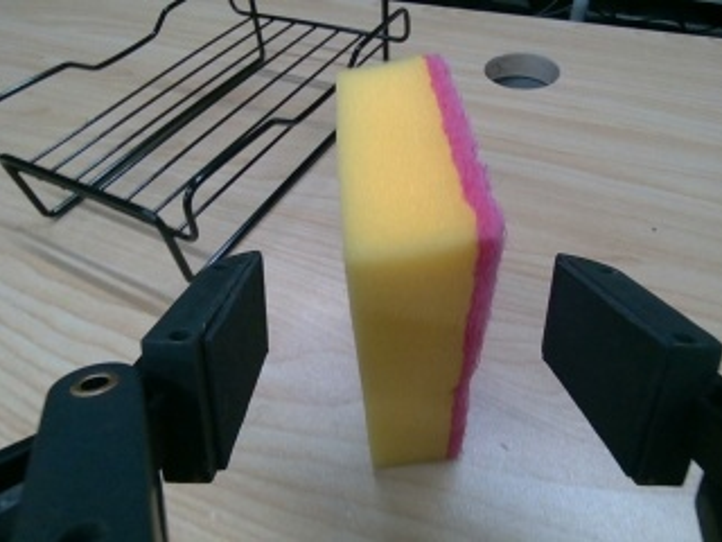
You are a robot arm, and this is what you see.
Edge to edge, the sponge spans 1.1 inches.
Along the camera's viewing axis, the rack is 12.5 inches out.
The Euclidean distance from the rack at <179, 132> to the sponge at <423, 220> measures 10.8 inches.
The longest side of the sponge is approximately 4.8 inches.
